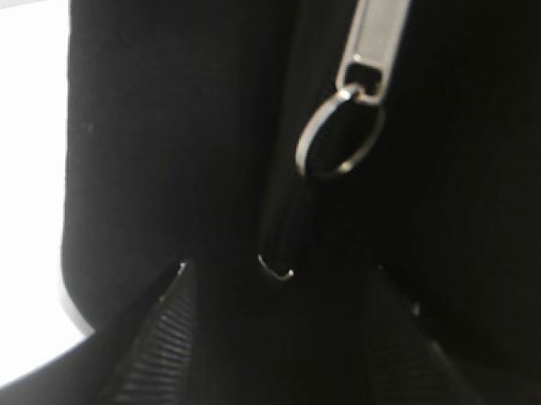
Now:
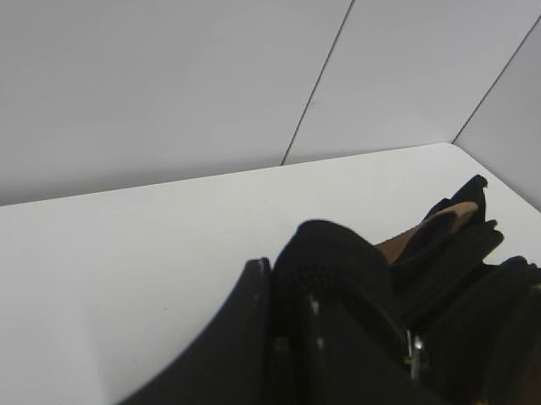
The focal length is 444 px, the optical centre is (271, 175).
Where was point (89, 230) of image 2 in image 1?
out of view
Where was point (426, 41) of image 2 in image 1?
out of view
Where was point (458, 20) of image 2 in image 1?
out of view
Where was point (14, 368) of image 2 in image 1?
out of view
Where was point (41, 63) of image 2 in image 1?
out of view
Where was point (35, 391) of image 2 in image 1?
out of view
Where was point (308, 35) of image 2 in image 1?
out of view
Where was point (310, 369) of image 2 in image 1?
on the gripper
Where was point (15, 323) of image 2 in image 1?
out of view
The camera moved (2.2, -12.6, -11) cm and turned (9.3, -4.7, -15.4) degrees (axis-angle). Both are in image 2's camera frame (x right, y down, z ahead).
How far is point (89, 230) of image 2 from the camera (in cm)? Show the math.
In image 1: out of view, so can't triangulate
Estimated depth ≈ 40.1 cm
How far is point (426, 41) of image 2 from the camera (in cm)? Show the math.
In image 1: out of view, so can't triangulate
Estimated depth ≈ 58.6 cm
